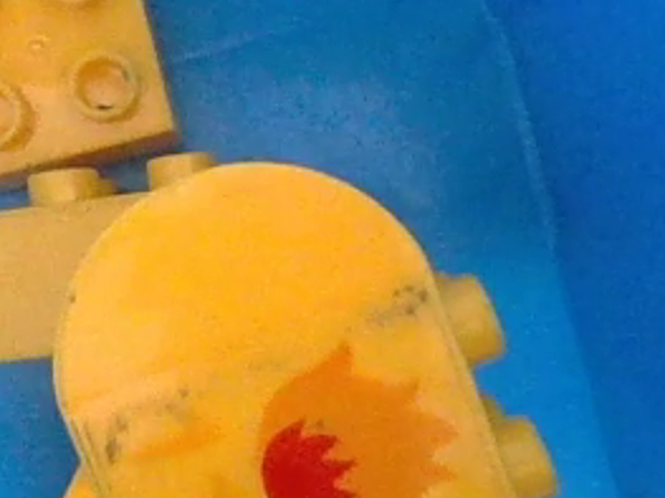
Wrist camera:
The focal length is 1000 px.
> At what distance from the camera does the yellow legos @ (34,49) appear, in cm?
13.7 centimetres
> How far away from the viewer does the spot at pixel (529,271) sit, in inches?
6.2 inches
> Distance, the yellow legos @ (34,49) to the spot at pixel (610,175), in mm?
79 millimetres
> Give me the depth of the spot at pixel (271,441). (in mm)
88 millimetres
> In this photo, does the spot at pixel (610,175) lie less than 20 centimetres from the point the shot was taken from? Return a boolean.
True
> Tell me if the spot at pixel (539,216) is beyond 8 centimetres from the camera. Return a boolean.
True
